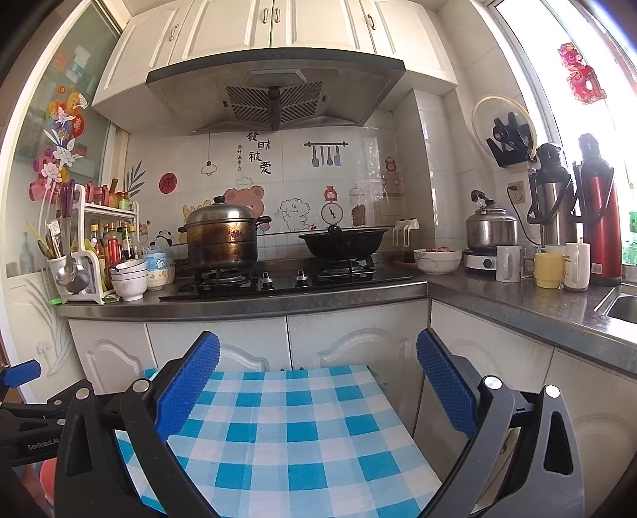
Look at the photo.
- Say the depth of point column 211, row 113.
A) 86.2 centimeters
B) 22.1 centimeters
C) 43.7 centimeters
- A)
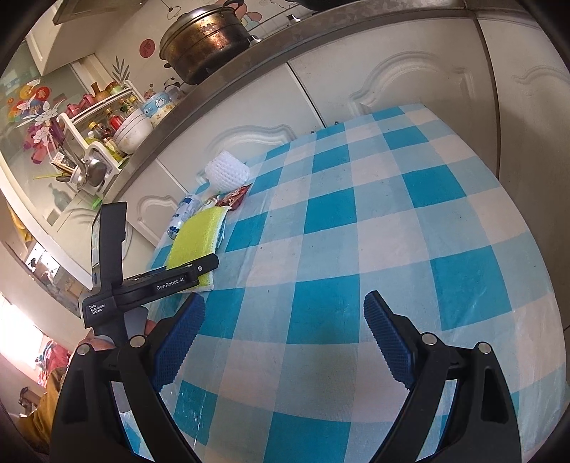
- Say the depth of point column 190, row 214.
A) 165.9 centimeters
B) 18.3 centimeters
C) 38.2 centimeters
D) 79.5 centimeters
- C)
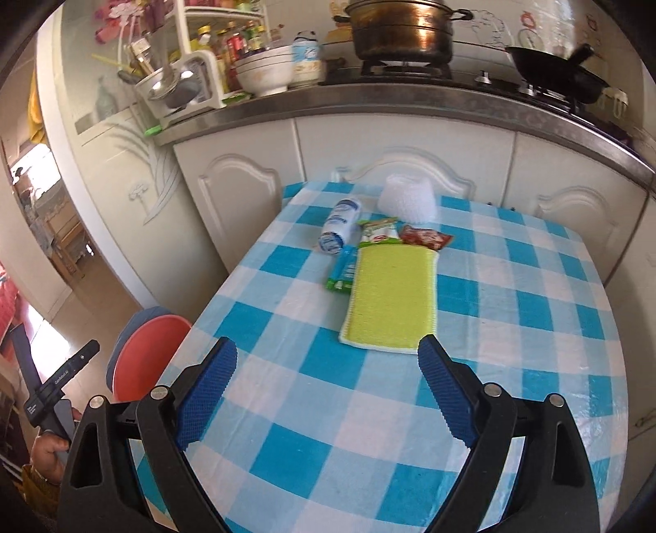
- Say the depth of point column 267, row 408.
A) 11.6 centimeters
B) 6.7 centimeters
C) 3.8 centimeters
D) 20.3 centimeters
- D)
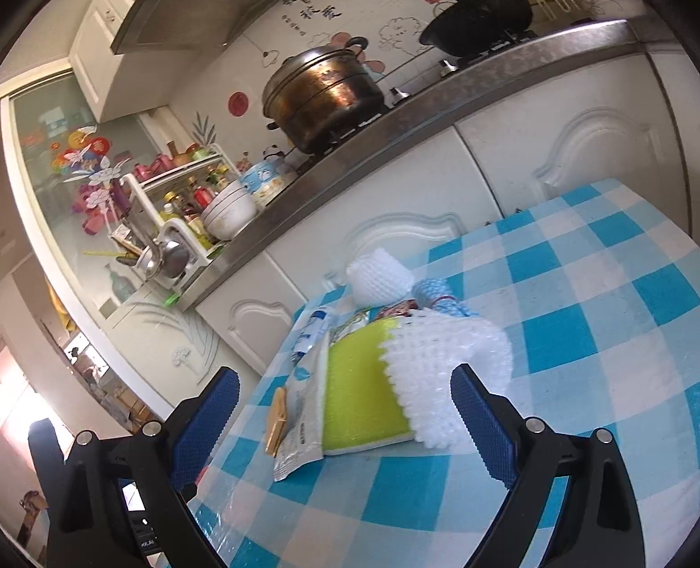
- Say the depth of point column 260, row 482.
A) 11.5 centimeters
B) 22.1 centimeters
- B)
